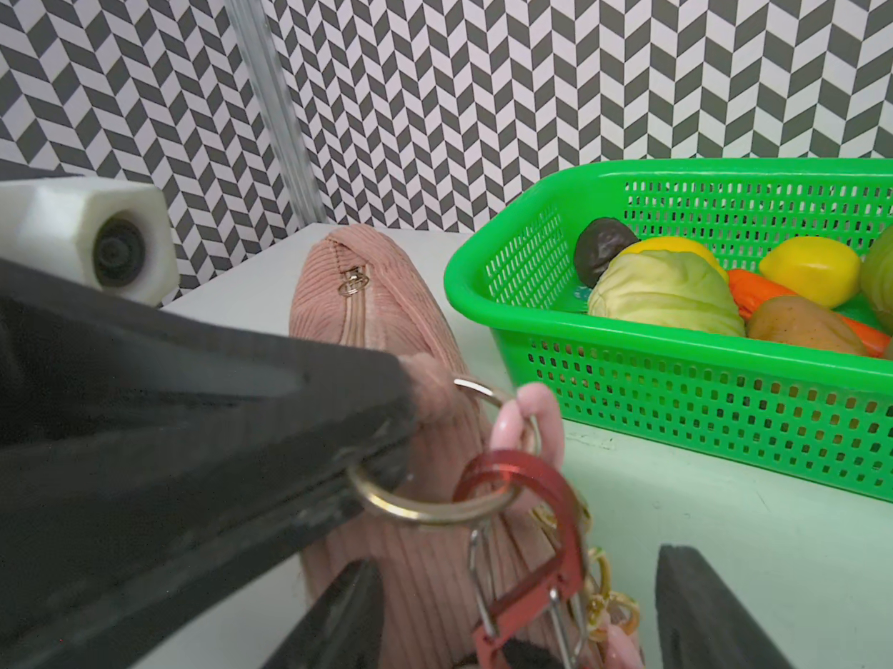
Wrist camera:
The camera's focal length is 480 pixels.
To line the gripper up with the bag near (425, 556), it needs to move 0.014 metres to the left.
To line the gripper up with the red carabiner, it needs to move 0.009 metres to the right.
The red carabiner lies at roughly 0.083 metres from the camera.
In tool coordinates, the vertical delta from the gripper's pointing axis to the bag is 0.001 metres up.
